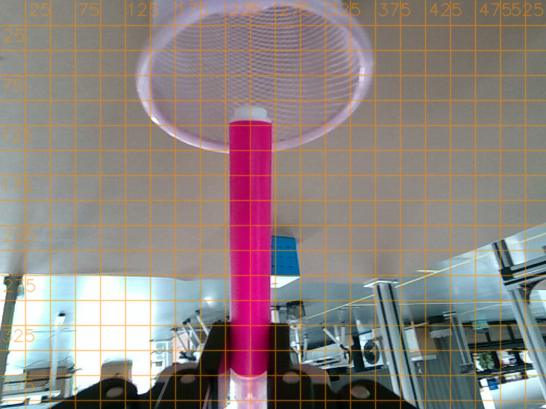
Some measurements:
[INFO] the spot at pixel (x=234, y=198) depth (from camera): 5.5 inches.
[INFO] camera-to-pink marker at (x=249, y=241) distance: 5.5 inches.
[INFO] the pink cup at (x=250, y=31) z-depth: 7.6 inches.
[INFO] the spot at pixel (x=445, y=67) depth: 11.9 inches.
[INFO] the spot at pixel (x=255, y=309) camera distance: 5.5 inches.
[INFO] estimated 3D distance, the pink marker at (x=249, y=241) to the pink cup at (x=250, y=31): 4.3 inches.
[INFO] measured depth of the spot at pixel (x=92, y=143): 12.9 inches.
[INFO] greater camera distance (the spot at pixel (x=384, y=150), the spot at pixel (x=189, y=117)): The spot at pixel (x=384, y=150).
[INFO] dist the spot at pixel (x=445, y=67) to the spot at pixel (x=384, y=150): 4.7 inches.
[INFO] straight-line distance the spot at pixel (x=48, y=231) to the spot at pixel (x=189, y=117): 15.3 inches.
